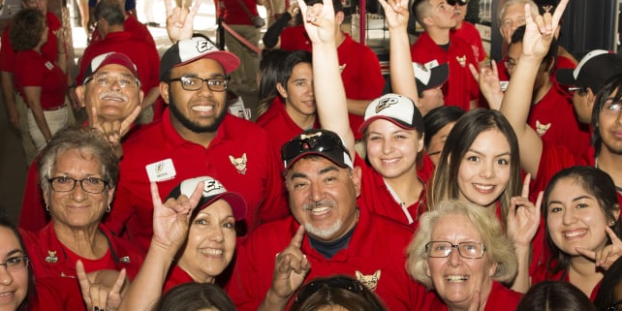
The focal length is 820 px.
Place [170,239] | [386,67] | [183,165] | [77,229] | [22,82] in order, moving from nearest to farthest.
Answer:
[170,239], [77,229], [183,165], [22,82], [386,67]

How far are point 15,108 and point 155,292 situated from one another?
5.13 m

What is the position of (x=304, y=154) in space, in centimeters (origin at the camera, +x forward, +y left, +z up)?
(332, 2, 1)

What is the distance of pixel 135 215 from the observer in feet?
13.6

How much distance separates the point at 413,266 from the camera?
10.1 ft

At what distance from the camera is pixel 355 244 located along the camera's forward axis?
128 inches

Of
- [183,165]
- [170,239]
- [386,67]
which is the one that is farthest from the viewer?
[386,67]

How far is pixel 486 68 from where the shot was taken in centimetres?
462

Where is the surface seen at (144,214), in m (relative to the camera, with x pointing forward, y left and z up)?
(4.11, 0.82, -0.29)

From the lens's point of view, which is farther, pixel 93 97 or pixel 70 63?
pixel 70 63

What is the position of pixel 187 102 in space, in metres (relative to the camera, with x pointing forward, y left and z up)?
(4.12, 0.62, 0.27)

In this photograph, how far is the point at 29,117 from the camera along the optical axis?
7.49 meters

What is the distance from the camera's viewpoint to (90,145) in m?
3.42

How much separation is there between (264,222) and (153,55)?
327cm

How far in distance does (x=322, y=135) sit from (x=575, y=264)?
44.3 inches

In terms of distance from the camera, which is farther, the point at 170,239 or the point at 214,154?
the point at 214,154

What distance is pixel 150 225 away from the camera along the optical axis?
4.18 metres

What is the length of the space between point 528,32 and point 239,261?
185 centimetres

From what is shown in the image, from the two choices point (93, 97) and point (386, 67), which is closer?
point (93, 97)

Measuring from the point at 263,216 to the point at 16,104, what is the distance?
12.8 ft

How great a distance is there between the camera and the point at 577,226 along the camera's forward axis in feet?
9.94

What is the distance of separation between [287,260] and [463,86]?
383 cm

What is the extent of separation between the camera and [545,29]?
4.05 metres
